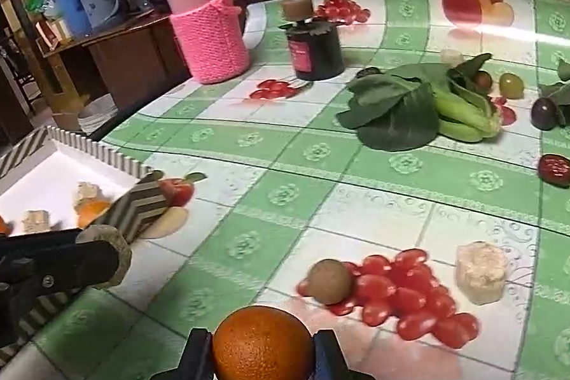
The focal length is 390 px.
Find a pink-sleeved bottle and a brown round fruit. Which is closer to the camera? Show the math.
Pink-sleeved bottle: pixel (208, 21), depth ≈ 39.5 cm
Brown round fruit: pixel (330, 281), depth ≈ 18.0 cm
Compare the depths: 18.0 < 39.5
Closer to the camera: brown round fruit
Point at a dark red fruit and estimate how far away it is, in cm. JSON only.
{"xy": [557, 169], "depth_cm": 19.2}
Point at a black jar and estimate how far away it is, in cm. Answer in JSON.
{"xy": [314, 52], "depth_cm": 36.7}
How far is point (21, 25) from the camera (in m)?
1.662
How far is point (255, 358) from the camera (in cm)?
10.1
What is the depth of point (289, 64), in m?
0.448
